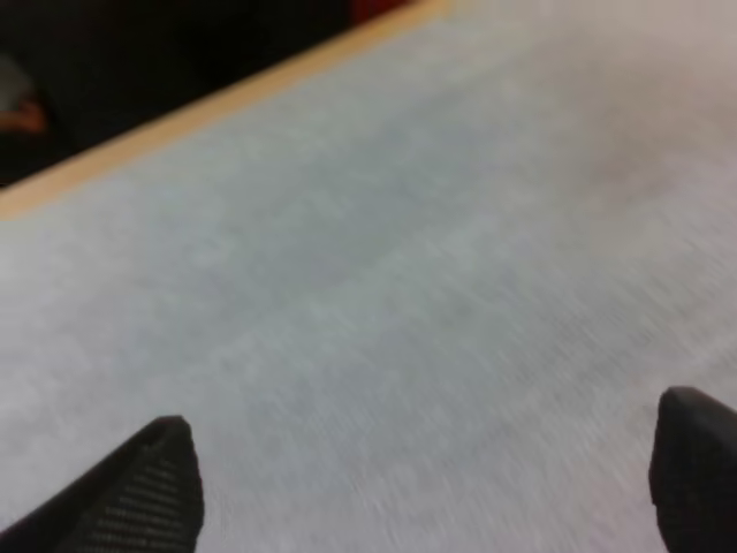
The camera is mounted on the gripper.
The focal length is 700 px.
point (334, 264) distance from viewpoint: 0.50 m
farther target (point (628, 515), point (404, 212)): point (404, 212)
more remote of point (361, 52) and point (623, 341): point (361, 52)
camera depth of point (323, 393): 0.43 m
